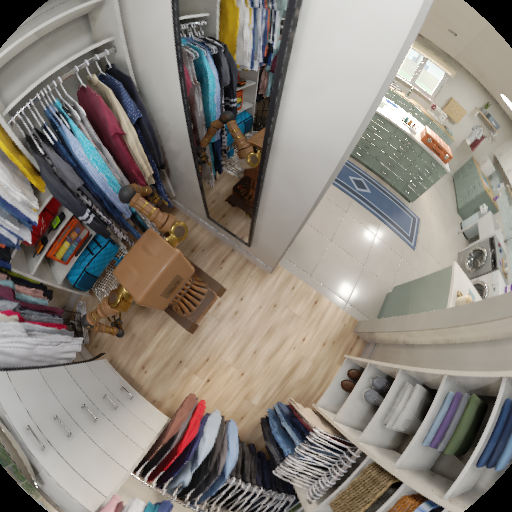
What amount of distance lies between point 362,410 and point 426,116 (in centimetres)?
483.7

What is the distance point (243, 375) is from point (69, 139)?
188.0 centimetres

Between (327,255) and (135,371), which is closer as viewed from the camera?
(135,371)

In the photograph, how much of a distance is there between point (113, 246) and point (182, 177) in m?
0.715

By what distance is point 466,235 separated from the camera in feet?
7.464

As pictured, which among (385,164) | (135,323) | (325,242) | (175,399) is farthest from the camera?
(385,164)

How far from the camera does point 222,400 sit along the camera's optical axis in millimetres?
1346

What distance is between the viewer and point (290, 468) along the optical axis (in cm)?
62.3

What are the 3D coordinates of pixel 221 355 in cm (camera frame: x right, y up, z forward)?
(-28.4, -82.0, 148.2)

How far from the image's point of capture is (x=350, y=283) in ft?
5.884

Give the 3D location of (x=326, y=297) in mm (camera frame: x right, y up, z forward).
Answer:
(649, -382, 1727)

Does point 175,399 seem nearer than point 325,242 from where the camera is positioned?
Yes

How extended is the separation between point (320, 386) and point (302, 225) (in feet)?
4.810

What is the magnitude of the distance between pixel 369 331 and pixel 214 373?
4.379 feet

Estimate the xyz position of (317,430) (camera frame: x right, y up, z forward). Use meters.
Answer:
(0.317, -0.899, 0.710)

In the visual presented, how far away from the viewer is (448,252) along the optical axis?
212.0 cm

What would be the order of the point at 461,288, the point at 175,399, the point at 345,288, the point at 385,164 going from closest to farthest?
the point at 461,288 → the point at 175,399 → the point at 345,288 → the point at 385,164

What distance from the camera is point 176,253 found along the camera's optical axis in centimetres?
85.9

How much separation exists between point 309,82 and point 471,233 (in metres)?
4.358

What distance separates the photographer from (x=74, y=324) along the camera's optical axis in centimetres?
136.1

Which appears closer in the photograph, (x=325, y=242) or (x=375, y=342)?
(x=375, y=342)

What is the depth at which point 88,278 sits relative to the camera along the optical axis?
1068 millimetres

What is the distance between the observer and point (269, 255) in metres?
1.426
